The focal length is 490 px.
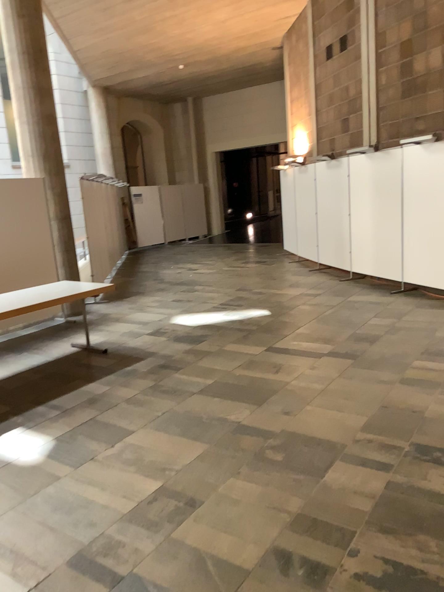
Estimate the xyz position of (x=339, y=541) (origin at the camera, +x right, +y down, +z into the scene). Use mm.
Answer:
(525, 1111, 2170)

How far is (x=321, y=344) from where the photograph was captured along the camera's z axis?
15.9 feet

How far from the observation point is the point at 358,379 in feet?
12.9

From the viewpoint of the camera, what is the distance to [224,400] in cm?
378

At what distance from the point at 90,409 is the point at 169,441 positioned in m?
0.90

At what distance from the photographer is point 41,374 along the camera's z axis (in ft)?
15.0

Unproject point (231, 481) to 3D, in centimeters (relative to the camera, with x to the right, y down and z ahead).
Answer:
(6, 105, 270)

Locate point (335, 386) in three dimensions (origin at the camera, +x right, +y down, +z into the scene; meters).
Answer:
(0.90, 0.76, 3.85)

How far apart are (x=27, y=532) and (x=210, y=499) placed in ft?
2.99

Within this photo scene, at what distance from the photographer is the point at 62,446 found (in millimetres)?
3248

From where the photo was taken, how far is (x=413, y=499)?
2.43m

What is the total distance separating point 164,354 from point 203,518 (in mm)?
2640

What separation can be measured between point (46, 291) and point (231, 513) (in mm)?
3117

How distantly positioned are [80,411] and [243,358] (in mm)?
1593

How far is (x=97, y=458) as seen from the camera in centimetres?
307

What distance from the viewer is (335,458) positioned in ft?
9.36

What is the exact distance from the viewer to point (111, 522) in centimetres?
244

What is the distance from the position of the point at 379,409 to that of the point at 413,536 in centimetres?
128
